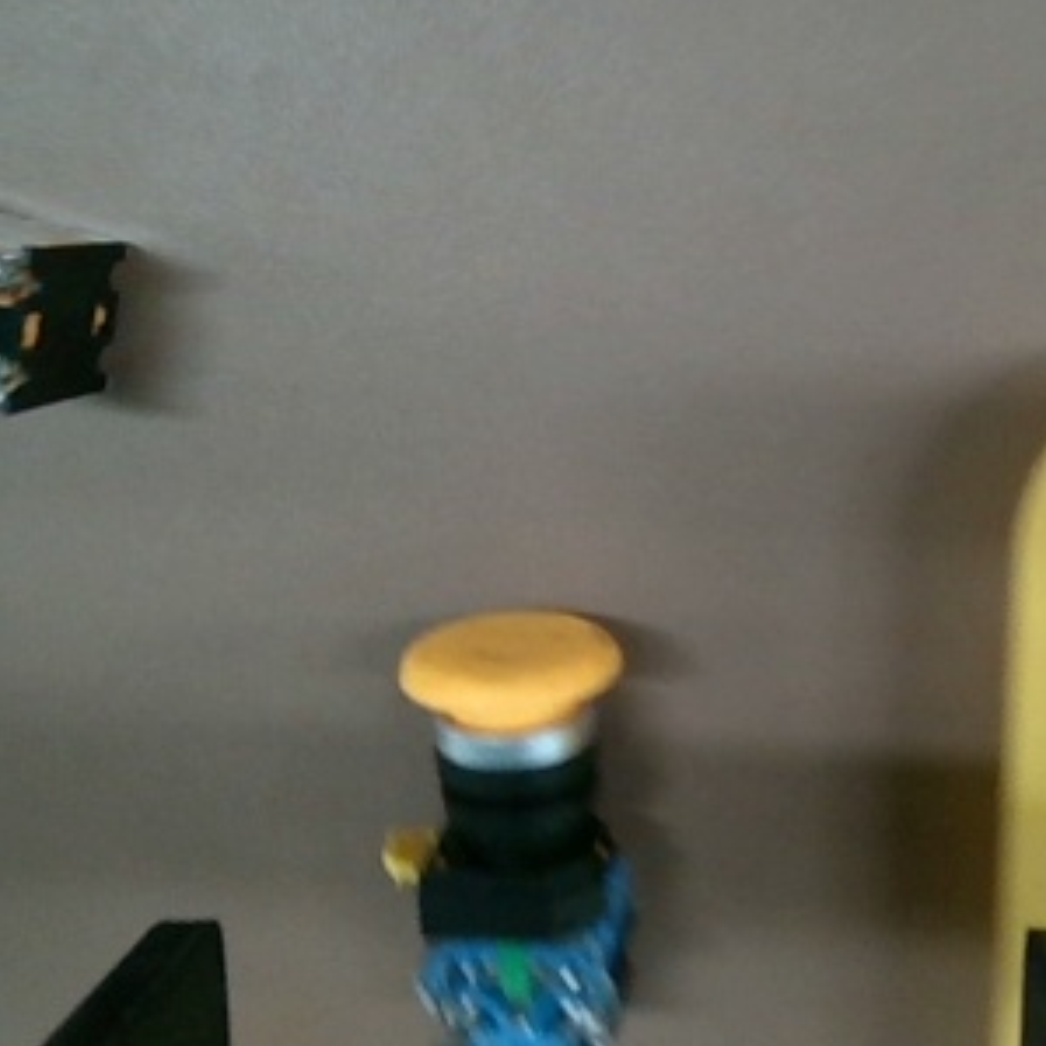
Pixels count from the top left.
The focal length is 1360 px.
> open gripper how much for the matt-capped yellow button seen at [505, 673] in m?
0.038 m
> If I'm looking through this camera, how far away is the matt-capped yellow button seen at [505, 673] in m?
0.235 m
